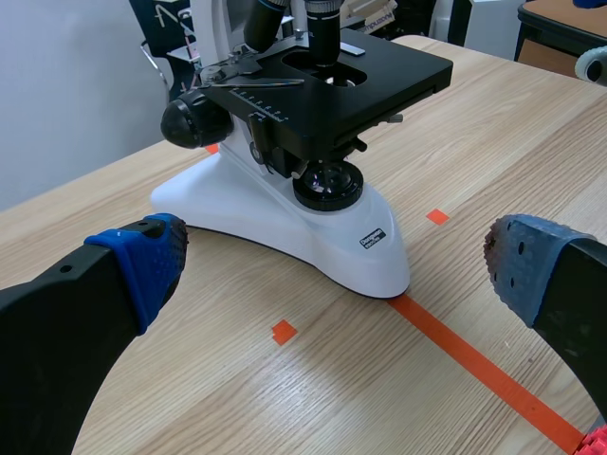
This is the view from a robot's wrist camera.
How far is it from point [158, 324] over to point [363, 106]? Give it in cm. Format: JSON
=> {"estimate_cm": 26.7}
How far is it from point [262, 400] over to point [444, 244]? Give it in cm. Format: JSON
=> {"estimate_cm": 23.7}
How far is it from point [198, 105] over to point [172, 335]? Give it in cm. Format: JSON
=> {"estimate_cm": 21.0}
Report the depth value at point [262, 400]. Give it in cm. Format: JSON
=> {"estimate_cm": 29.3}
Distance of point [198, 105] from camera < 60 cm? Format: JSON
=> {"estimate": true}
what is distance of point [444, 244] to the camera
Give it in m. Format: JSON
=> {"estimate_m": 0.390}
